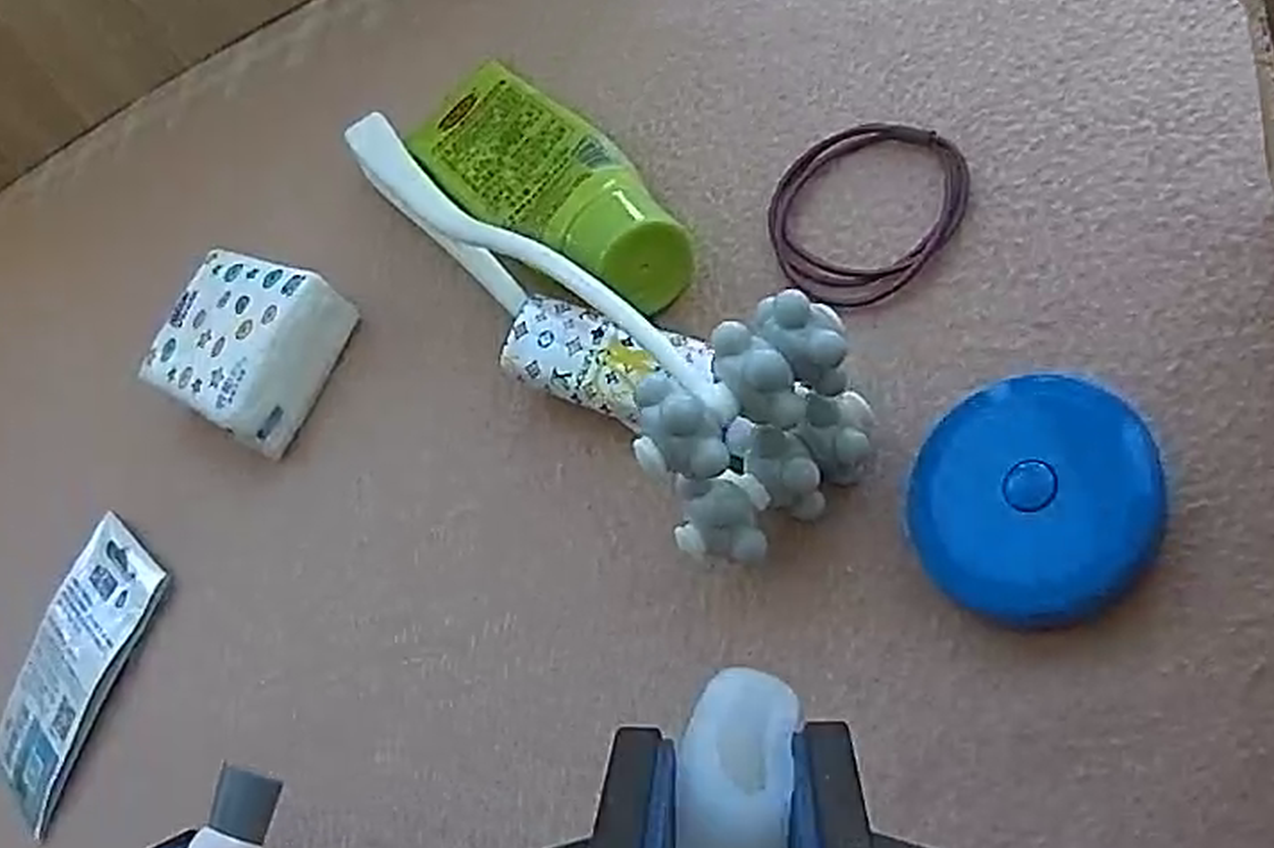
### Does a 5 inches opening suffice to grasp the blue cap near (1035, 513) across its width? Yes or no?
Yes.

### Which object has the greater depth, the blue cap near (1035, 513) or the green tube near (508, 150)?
The green tube.

